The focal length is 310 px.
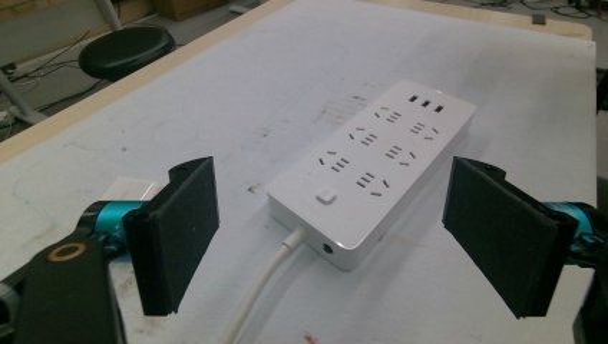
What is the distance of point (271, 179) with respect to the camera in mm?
288

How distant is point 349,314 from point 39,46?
1.908 meters

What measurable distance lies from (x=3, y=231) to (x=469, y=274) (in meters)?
0.373

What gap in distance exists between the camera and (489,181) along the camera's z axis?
0.086 metres

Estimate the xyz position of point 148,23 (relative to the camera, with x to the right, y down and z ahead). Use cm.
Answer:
(-114.1, -108.8, 226.2)

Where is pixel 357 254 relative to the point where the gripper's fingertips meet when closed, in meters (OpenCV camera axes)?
(0.027, 0.049, 0.102)

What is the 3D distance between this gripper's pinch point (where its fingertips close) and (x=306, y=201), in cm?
12.0

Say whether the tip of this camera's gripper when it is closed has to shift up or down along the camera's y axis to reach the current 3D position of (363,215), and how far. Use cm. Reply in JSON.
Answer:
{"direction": "down", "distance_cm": 2.4}

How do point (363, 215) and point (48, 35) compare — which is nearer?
point (363, 215)

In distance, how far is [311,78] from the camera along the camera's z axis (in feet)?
1.350

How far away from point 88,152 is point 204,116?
4.92 inches

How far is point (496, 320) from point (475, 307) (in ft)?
0.045

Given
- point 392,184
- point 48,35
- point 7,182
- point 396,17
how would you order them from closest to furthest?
1. point 392,184
2. point 7,182
3. point 396,17
4. point 48,35

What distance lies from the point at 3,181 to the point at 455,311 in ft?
1.348

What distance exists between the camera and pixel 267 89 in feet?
1.296

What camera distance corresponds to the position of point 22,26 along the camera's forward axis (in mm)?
1380

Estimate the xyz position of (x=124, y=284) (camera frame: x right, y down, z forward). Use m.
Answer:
(-0.130, 0.081, 0.223)

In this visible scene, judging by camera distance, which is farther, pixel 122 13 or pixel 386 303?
pixel 122 13

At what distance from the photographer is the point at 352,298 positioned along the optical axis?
0.211m

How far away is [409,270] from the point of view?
224 mm

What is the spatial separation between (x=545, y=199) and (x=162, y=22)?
261.8 cm

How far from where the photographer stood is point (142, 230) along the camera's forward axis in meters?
0.067

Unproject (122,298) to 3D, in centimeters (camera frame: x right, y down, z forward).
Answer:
(-12.7, 8.8, 21.5)

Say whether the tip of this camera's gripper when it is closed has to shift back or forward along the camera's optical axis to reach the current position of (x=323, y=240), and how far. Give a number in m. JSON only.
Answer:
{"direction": "forward", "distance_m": 0.104}

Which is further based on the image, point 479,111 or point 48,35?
point 48,35

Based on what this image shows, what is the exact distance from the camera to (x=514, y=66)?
1.367ft

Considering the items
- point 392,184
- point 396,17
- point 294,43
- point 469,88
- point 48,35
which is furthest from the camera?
point 48,35
